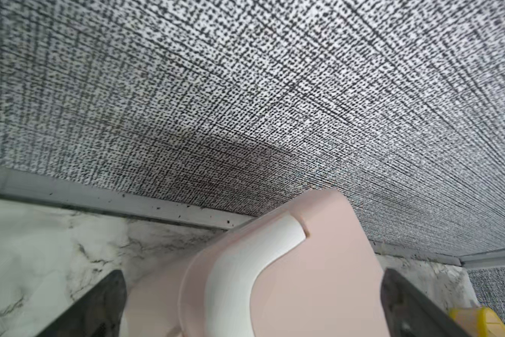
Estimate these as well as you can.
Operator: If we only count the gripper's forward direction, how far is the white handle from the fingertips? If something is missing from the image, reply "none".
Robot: Roughly 21 mm ahead of the tips.
